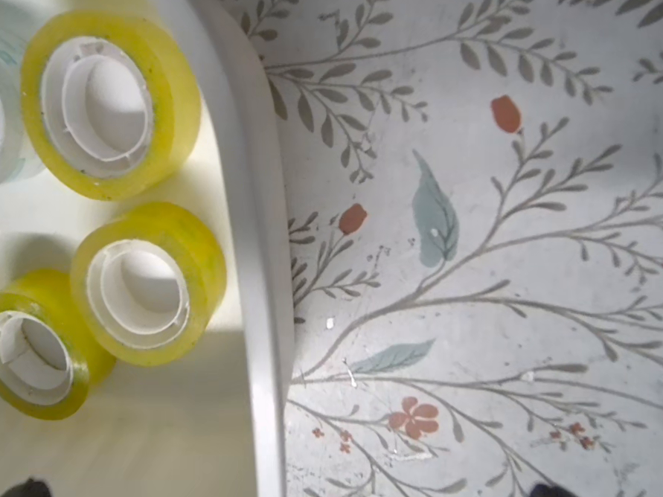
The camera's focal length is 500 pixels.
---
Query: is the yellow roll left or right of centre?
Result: Left
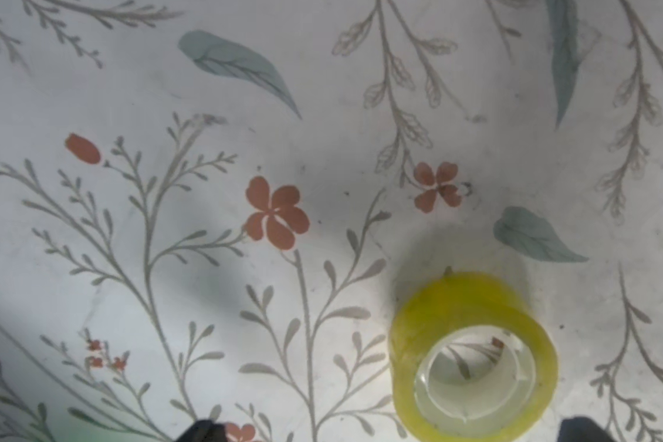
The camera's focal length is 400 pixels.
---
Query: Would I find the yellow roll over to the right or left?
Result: Right
